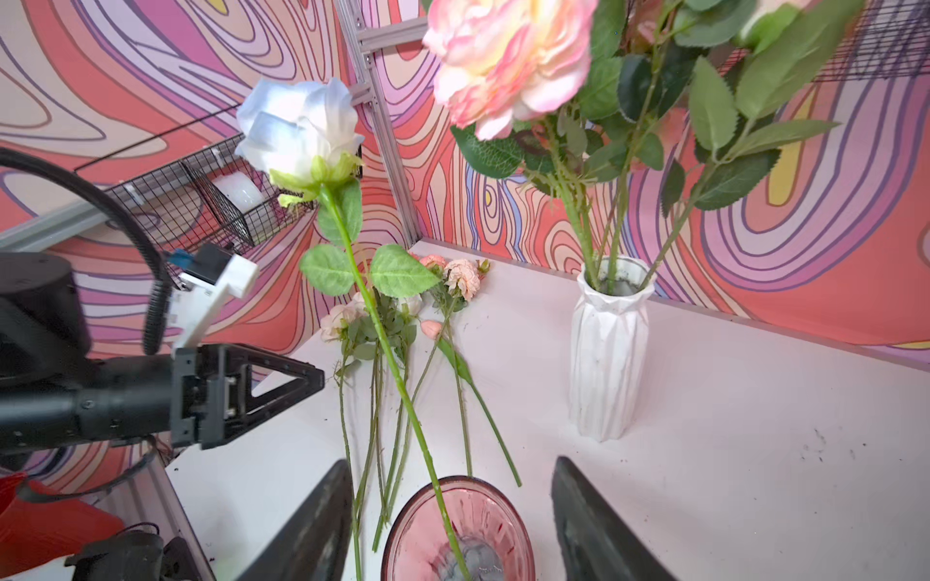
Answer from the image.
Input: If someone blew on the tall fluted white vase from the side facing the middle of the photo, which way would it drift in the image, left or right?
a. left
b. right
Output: b.
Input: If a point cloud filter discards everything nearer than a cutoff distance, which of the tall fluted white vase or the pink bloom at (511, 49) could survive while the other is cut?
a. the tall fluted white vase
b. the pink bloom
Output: a.
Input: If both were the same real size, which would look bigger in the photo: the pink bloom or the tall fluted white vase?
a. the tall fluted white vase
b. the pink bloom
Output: b.
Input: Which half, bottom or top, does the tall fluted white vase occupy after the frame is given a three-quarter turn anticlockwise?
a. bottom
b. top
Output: a.
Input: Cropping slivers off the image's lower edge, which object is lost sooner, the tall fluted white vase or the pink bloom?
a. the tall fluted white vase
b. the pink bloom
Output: a.
